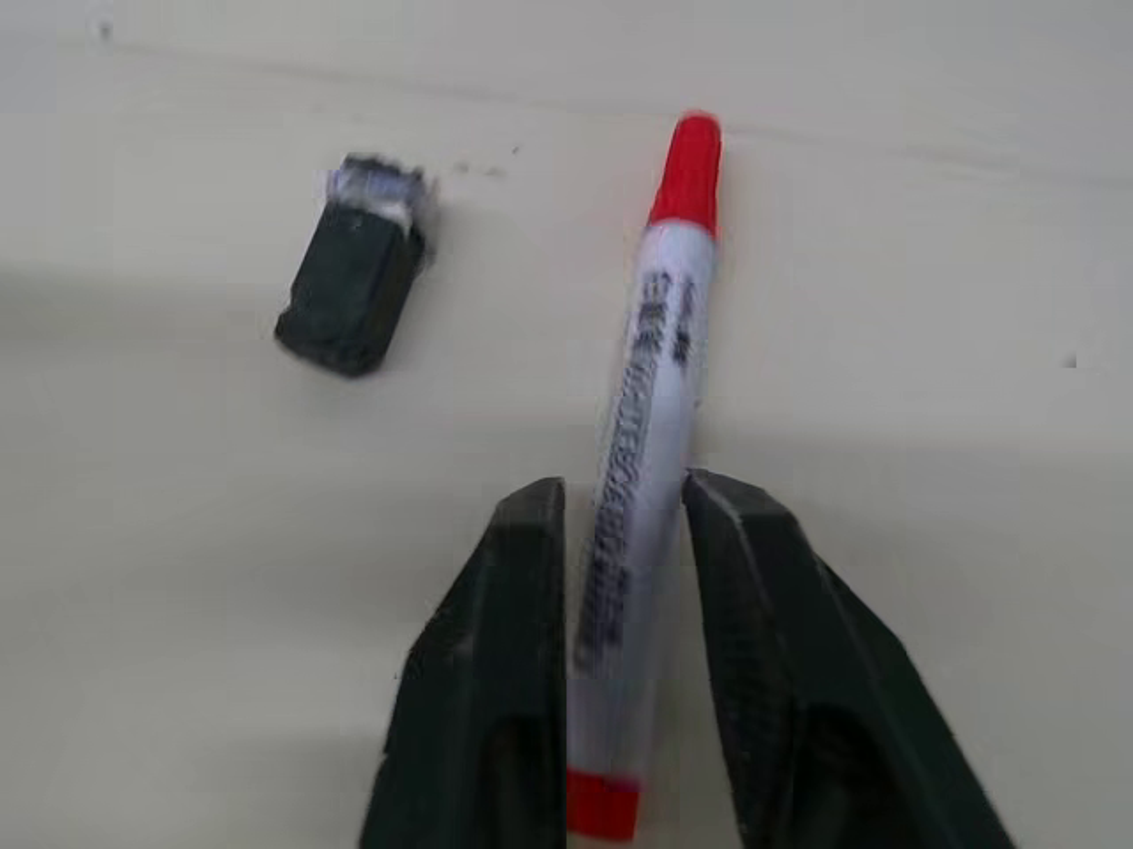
How wide must the gripper open to fit around the small dark grey stick?

Around 0.8 inches, I'd say.

what length is the small dark grey stick

Best guess, 1.6 inches.

